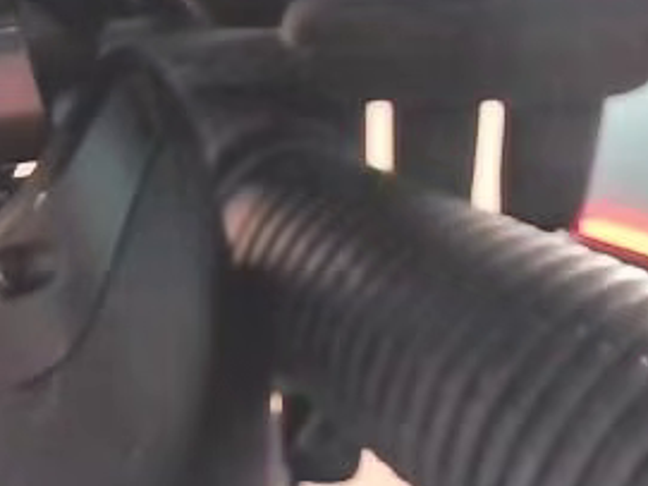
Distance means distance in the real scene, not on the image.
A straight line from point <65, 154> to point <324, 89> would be 30 mm long.
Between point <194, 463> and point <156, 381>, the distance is 12 mm.
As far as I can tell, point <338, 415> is 79 mm from the camera.
